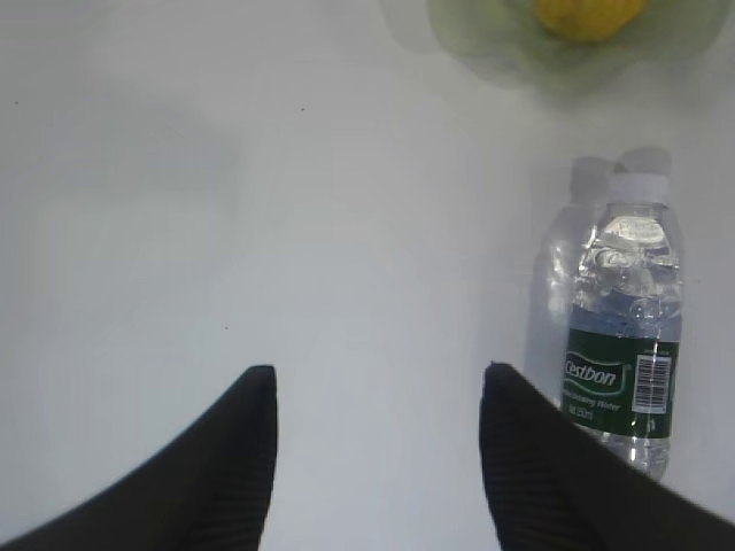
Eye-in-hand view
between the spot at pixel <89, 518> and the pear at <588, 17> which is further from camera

pear at <588, 17>

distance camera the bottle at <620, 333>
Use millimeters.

315

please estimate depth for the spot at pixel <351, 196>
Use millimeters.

389

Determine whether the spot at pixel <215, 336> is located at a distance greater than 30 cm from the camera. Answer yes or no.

yes

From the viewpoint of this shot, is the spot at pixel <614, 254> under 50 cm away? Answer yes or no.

yes

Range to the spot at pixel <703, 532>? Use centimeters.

6.3

